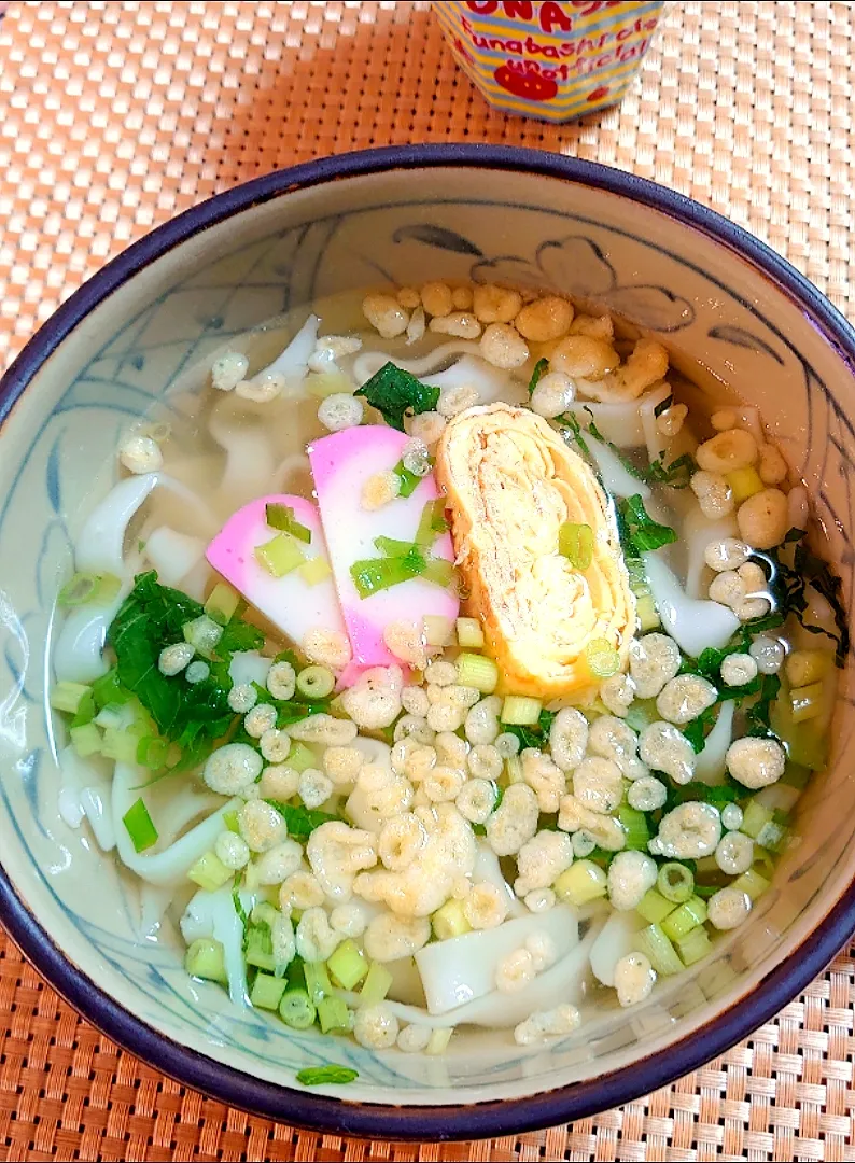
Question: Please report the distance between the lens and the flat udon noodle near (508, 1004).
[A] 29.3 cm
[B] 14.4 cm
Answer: A

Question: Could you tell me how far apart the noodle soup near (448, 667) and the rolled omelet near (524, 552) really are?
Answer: 2.6 cm.

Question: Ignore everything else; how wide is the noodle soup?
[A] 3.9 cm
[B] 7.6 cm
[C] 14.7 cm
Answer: C

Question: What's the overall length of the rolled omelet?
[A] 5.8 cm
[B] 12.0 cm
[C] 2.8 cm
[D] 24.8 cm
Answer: A

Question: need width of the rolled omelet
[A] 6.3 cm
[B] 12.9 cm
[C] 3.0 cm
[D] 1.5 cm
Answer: C

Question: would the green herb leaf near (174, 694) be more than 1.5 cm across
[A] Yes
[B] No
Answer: A

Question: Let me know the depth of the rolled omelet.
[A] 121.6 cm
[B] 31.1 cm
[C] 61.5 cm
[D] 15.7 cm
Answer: B

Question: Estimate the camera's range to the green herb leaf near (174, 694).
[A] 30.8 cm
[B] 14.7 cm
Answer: A

